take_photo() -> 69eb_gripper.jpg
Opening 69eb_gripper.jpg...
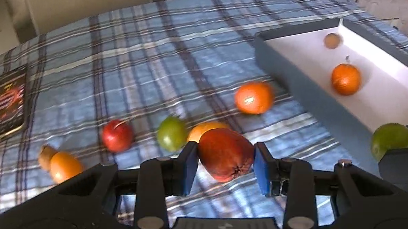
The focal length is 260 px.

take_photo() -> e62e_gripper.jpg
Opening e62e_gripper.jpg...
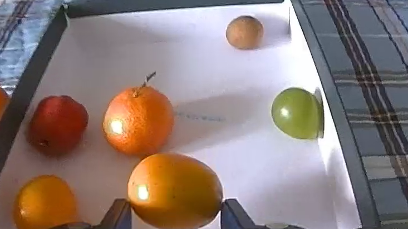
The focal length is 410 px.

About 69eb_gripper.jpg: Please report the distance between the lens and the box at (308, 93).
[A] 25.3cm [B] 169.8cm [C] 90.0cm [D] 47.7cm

[A]

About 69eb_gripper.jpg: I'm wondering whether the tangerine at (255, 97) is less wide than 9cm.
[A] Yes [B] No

[A]

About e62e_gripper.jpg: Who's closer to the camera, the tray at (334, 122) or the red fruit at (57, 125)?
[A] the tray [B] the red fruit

[A]

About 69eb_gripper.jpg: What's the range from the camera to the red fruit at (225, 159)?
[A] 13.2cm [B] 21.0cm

[A]

